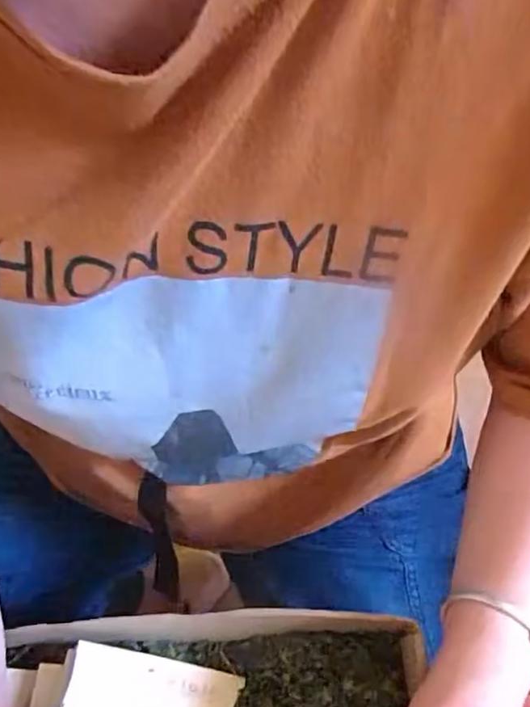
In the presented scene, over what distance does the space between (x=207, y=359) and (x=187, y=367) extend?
0.010 m

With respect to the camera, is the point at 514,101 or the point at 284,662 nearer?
the point at 514,101

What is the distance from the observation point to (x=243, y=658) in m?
0.346

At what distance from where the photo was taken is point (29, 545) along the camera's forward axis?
0.447 meters

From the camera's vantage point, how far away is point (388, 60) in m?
0.207

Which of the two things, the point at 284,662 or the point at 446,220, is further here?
the point at 284,662

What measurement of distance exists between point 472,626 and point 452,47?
23.8 cm

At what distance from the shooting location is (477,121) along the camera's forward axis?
0.213 m

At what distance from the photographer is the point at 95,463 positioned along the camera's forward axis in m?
0.393

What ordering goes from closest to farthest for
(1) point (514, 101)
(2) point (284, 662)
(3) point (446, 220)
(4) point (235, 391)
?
(1) point (514, 101) < (3) point (446, 220) < (4) point (235, 391) < (2) point (284, 662)

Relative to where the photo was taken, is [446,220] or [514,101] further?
[446,220]

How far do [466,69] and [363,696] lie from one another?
0.310 m

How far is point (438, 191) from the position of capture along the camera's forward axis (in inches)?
8.93

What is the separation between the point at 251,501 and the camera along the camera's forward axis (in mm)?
420

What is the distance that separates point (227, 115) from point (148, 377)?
12.1cm

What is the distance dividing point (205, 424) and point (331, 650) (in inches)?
6.47

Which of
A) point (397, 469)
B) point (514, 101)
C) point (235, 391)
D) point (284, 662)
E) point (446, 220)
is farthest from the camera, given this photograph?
point (397, 469)

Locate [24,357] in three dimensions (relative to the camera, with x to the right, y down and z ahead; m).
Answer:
(-0.100, 0.008, 0.262)

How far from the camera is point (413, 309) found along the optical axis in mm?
254

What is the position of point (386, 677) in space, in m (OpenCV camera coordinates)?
(0.075, 0.199, 0.318)

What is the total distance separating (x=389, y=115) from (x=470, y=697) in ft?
0.796

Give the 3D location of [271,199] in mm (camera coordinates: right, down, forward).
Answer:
(4, -49, 234)

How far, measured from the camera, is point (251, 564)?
454mm
